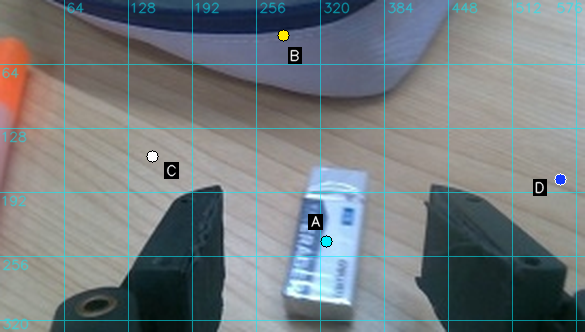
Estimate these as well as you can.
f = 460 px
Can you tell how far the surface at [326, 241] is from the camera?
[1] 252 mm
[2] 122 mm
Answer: 2
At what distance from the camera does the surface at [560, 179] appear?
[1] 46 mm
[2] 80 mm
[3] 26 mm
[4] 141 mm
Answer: 4
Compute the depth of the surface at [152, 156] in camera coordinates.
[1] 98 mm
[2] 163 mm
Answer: 2
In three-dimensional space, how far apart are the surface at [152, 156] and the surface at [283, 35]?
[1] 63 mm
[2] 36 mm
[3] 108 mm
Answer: 1
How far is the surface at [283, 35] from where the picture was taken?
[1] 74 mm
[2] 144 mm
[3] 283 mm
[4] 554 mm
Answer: 2
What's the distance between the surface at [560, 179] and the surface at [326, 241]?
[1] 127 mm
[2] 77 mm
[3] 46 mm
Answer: 2
